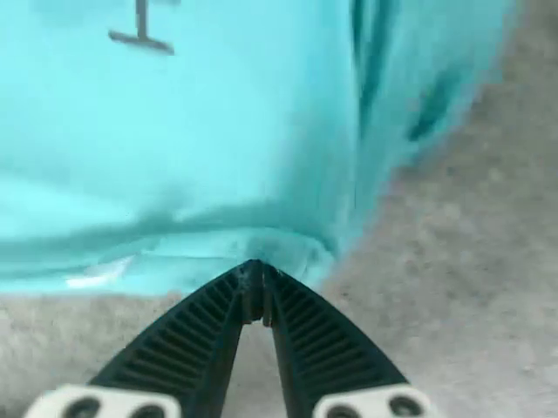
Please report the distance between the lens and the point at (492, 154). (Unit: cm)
14.0cm.
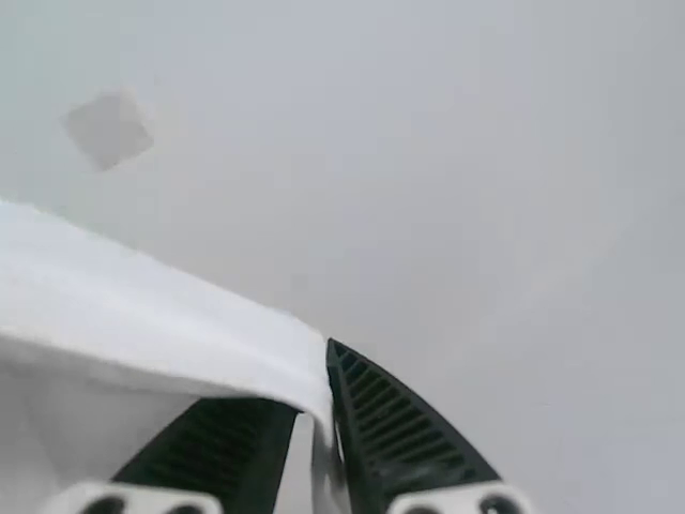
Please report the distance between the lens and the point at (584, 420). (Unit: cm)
44.2cm.
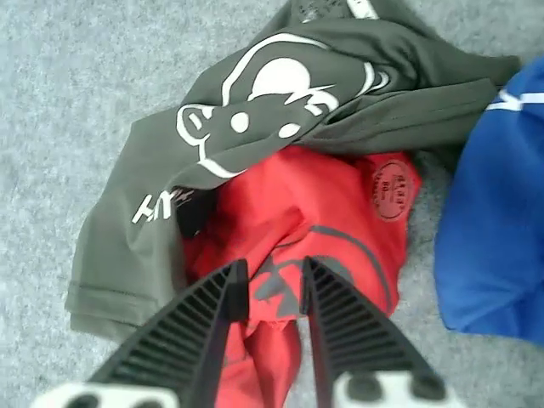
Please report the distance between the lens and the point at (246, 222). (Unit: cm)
24.7cm.
